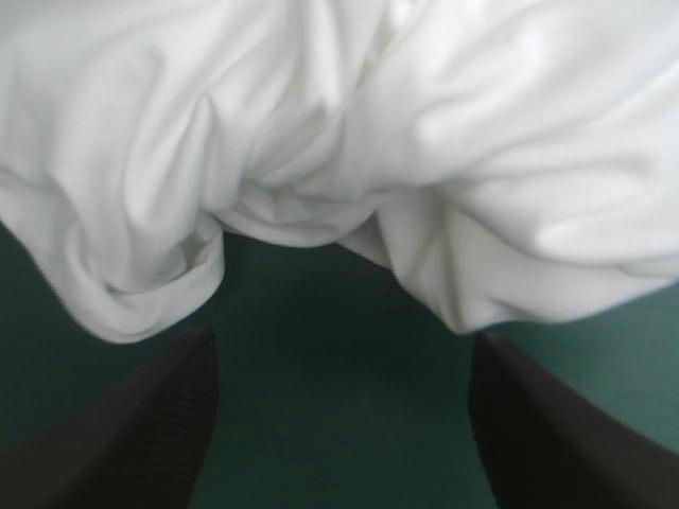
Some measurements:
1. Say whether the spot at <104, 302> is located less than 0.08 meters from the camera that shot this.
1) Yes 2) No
2
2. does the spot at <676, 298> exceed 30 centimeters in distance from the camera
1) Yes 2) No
2
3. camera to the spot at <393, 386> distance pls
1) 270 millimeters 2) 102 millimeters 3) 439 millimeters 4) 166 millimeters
4
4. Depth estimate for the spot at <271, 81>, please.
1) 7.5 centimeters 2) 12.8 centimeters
2
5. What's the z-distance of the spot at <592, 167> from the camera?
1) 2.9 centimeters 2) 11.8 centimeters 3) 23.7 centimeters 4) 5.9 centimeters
2
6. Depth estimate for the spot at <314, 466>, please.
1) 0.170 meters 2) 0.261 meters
1
